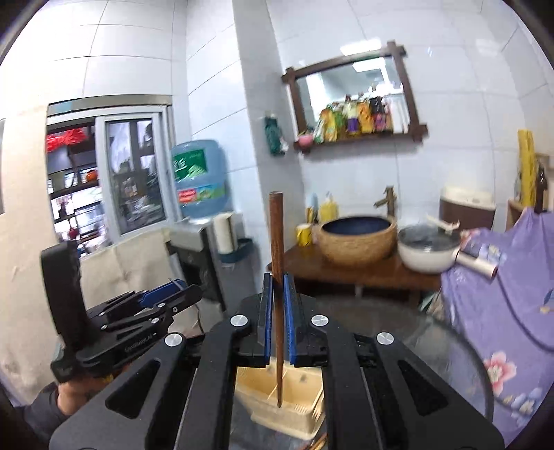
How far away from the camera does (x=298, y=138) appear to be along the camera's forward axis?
45.80 inches

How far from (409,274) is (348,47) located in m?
1.239

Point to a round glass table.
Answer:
(433, 332)

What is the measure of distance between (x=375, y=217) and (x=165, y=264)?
1.175 metres

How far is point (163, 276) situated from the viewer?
42.16 inches

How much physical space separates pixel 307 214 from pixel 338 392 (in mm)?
1286

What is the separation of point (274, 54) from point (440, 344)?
1631 millimetres

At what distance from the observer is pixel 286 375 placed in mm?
274

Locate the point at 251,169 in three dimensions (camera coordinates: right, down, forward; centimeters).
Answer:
(-12.4, -26.3, 100.7)

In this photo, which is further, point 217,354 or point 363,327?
point 363,327

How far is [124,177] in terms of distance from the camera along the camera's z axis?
0.934 meters

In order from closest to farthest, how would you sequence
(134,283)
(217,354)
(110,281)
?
(217,354) < (110,281) < (134,283)

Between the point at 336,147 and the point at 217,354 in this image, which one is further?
the point at 336,147

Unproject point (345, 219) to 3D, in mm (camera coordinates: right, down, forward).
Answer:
(363, -18, 1089)

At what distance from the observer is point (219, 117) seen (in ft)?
3.395

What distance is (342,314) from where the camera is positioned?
22.92 inches

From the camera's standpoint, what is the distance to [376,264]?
81.8 cm

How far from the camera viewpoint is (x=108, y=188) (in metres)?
0.826

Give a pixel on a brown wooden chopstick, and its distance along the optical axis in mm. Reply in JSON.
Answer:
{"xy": [276, 235], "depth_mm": 115}
